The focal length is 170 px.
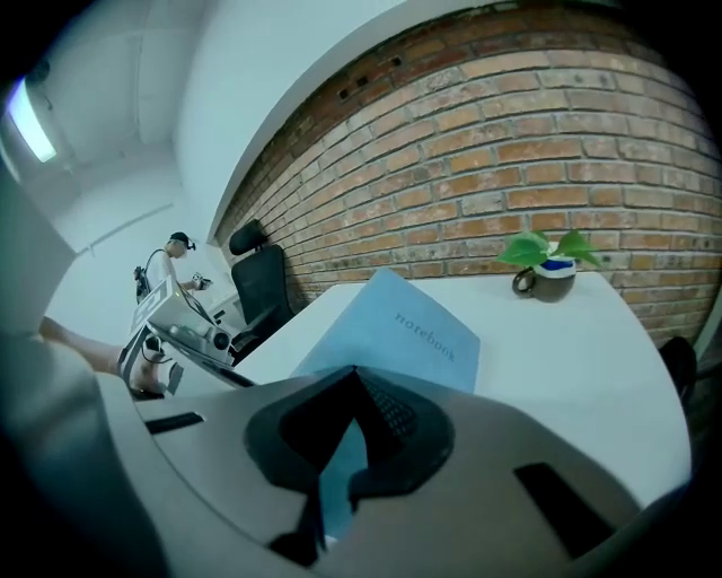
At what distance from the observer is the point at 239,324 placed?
2.148 metres

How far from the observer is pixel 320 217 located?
69.7 centimetres

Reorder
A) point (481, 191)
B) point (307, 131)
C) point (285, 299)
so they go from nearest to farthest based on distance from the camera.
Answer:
1. point (481, 191)
2. point (307, 131)
3. point (285, 299)

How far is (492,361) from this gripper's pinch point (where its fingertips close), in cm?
21.2

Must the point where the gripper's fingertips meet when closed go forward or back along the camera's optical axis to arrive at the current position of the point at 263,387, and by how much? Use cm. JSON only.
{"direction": "back", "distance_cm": 3.6}

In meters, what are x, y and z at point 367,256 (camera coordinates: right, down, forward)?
(0.035, -0.107, 0.667)

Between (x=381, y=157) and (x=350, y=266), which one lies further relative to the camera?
(x=350, y=266)

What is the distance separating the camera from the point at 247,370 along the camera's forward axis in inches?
13.42

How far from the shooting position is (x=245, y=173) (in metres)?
0.761

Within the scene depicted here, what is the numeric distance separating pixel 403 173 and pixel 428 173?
0.073 meters

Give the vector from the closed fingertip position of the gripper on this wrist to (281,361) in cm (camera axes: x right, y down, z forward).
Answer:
(-16.4, 12.0, 23.6)

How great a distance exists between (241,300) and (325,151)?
1.086 meters

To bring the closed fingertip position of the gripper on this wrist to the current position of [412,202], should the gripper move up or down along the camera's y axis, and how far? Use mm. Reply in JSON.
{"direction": "up", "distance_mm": 297}

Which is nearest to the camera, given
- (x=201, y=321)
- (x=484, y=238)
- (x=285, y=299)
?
(x=201, y=321)

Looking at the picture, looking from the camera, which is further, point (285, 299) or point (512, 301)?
point (285, 299)

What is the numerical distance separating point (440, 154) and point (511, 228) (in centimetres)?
27.2

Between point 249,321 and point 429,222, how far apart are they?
3.993 ft

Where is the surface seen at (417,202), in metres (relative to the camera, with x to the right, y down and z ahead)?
(0.177, -0.241, 0.463)

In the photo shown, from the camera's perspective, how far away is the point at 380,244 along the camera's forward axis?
0.606 metres

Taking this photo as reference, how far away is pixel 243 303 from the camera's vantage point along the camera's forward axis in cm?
108.1

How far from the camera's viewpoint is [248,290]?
3.470 feet

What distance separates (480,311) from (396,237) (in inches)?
14.28

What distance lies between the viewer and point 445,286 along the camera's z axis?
1.290 ft

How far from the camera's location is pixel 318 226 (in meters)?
0.731

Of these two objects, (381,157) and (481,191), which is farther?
(381,157)

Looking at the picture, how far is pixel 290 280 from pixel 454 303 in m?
1.029

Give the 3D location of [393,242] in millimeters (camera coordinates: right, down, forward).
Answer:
(120, -144, 573)
